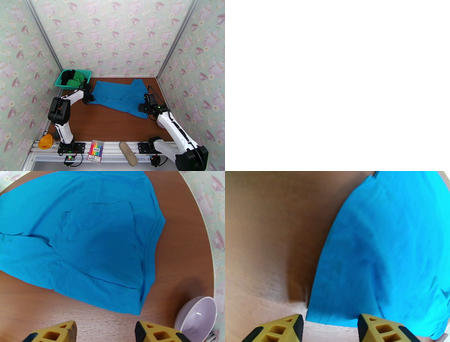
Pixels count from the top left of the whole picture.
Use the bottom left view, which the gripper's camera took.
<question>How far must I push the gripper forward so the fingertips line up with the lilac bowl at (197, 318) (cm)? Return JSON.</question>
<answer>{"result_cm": 5.7}</answer>
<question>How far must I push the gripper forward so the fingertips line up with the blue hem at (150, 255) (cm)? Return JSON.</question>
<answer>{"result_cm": 14.6}</answer>
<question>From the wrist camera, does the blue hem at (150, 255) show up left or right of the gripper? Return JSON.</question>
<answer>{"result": "right"}</answer>
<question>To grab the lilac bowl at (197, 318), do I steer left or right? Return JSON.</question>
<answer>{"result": "right"}</answer>
